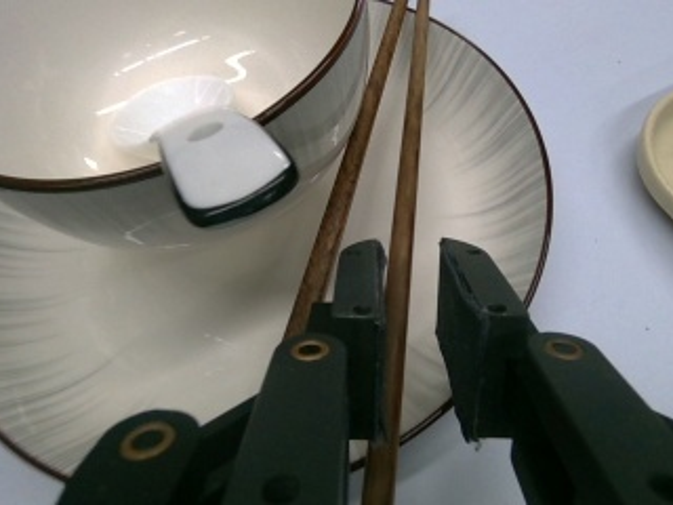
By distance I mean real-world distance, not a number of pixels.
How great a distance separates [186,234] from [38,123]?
0.064m

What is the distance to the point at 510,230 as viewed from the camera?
13.2 centimetres

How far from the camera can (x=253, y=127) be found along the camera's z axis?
0.075 metres

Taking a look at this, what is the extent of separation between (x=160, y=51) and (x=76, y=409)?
117 mm

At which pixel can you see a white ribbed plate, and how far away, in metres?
(474,156), 0.154 metres

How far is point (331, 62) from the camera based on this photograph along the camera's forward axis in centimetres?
9.9

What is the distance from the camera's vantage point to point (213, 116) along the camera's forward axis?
8.2 centimetres

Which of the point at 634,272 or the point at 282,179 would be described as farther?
the point at 634,272

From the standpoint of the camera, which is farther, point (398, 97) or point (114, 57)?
point (398, 97)

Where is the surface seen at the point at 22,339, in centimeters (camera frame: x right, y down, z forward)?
(-9.2, 2.6, 13.8)

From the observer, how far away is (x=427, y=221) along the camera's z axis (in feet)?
0.500

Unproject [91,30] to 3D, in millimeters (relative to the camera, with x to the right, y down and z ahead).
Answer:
(-77, -70, 147)

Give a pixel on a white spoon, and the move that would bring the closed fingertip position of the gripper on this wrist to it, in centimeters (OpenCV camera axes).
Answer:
(221, 169), offset (-3.3, -2.0, -4.4)

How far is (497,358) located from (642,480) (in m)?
0.028

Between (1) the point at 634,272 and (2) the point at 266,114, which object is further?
(1) the point at 634,272

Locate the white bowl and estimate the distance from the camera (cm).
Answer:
(74, 62), 14.6 cm

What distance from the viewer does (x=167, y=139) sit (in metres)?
0.080

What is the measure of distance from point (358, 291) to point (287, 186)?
0.025 meters

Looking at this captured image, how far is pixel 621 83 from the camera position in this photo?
0.588 ft

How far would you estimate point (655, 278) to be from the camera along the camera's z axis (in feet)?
0.458
